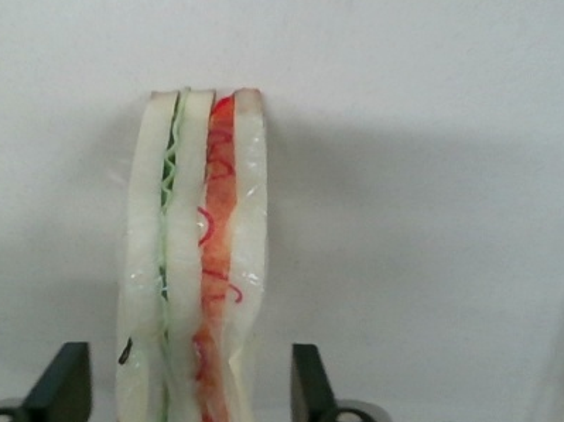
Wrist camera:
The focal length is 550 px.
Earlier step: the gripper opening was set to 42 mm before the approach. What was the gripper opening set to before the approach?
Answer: It was set to 42 mm.
distance from camera to the surface at column 212, row 14?
Answer: The range from the camera to the surface at column 212, row 14 is 21 cm.
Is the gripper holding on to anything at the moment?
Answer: No, its dark jaws are open and don't appear to be gripping anything.
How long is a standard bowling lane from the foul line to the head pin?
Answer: It is 60 feet, or about 18.3 metres.
How far back from the lens is the surface at column 273, row 266?
Answer: The camera depth at the surface at column 273, row 266 is 25 cm.
I want to know how far the sandwich seen at column 198, row 294 is from the camera.
Answer: From the lens, the sandwich seen at column 198, row 294 is about 18 cm away.
Camera distance of the surface at column 412, row 212?
Answer: Relative to the camera, the surface at column 412, row 212 sits at a depth of 25 cm.
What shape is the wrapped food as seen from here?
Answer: It looks like a long, upright strip with roughly straight, slightly curving sides.
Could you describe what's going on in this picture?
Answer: A sandwich in clear wrapping sits on a plain, pale surface, with green and reddish-orange fillings showing between slices of white bread. Two dark gripper jaws reach in from the bottom of the view. Soft shadows fall across the surface, and the rest of it looks empty.
